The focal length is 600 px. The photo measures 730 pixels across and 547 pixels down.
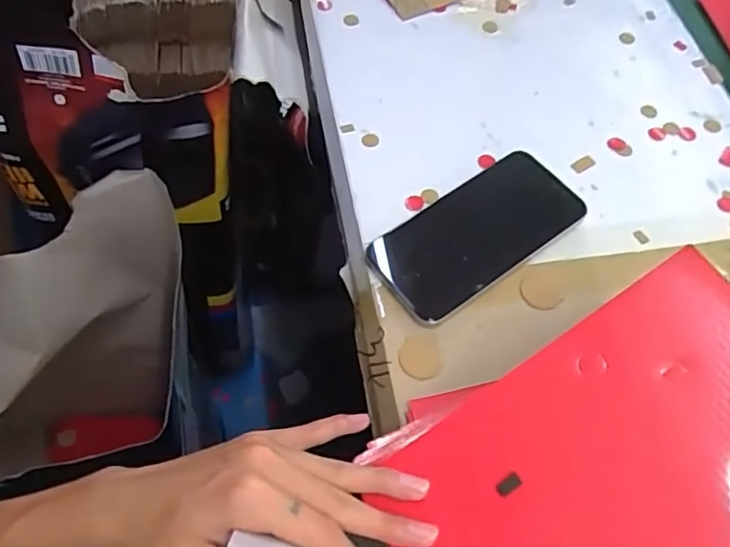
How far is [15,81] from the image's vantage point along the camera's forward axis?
1.541 feet

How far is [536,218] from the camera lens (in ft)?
1.416

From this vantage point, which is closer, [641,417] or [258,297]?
[641,417]

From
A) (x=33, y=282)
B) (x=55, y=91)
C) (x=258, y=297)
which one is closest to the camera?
(x=55, y=91)

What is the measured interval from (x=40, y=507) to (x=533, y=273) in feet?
1.107

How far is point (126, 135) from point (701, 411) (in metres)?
0.461

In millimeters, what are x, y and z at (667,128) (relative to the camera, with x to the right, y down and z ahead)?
(250, -120, 506)

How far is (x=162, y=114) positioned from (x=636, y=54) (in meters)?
0.425

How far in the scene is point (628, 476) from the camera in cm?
31.0

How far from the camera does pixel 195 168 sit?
569 mm

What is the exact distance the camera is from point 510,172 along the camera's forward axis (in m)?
0.462

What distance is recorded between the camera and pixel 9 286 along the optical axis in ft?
1.884

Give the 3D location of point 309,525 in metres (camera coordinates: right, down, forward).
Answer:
(-0.028, 0.125, 0.296)

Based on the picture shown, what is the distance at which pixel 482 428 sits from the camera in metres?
0.327

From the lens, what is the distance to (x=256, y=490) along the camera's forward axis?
28.8 centimetres

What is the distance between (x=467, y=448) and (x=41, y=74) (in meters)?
0.424

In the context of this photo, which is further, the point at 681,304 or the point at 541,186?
the point at 541,186

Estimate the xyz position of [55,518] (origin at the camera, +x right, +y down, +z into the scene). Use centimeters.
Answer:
(-16.4, 13.0, 31.3)

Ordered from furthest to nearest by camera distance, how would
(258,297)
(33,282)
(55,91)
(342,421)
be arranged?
(258,297)
(33,282)
(55,91)
(342,421)

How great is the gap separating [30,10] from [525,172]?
0.379m

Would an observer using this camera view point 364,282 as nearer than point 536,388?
No

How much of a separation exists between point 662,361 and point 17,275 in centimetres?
55.5

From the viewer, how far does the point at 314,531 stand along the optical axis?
29.7cm
